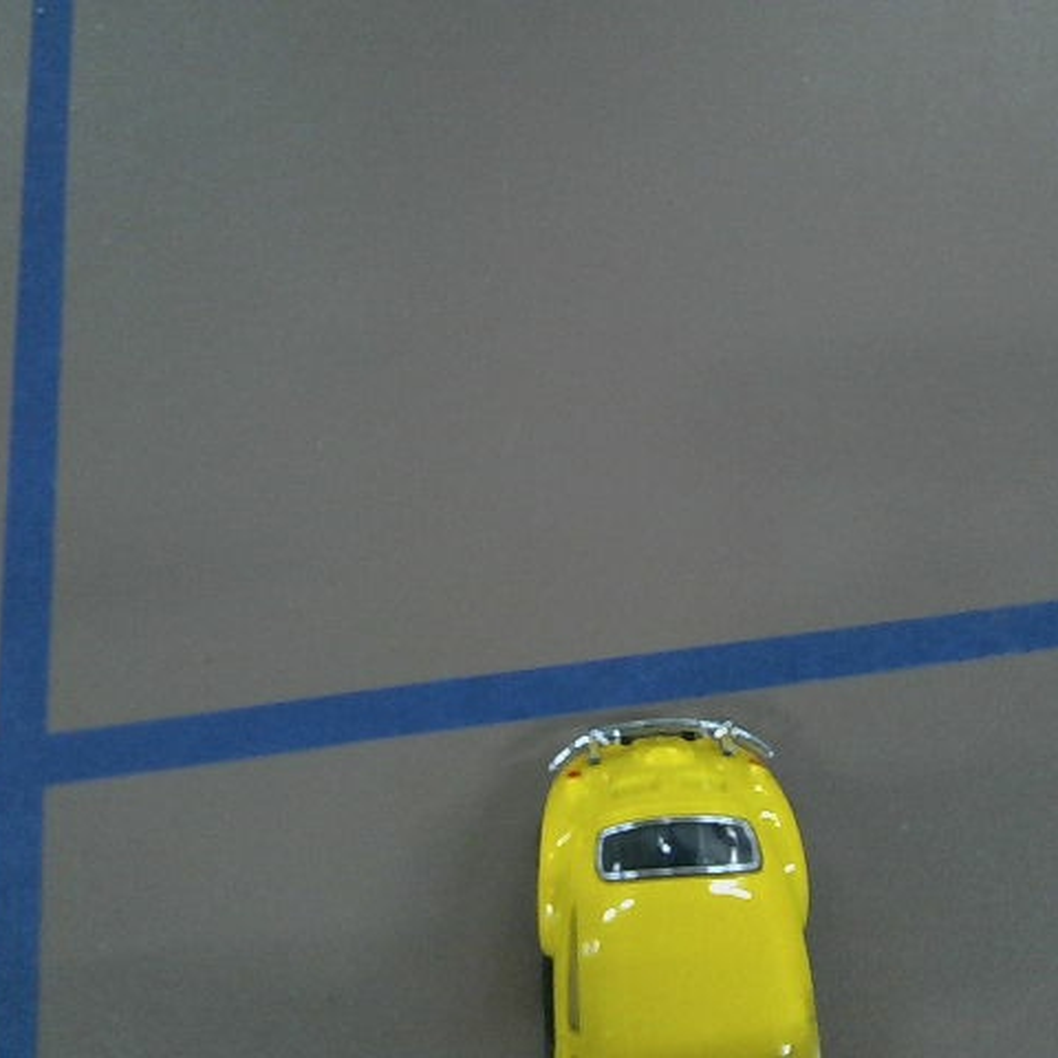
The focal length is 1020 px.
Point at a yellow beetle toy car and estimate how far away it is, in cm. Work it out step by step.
Pixel: (673, 860)
Edge pixels: (538, 888), (807, 888)
Apparent size = 807 - 538 = 269 px
Actual size ≈ 4.4 cm
Depth = focal length · actual size / apparent size = 1020 · 4.4 / 269 = 16.7 cm
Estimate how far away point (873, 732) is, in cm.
20.1
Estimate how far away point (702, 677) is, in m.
0.203
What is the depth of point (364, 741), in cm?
19.8
